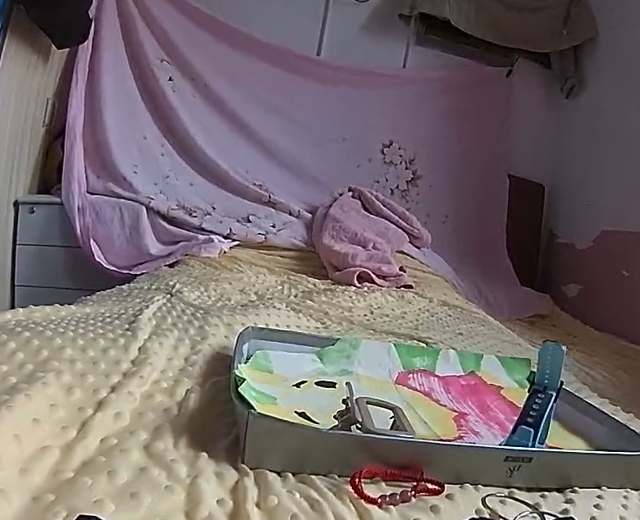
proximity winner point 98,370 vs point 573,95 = point 98,370
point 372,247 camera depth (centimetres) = 140
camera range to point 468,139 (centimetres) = 194
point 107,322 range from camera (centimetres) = 52
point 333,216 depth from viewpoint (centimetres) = 150
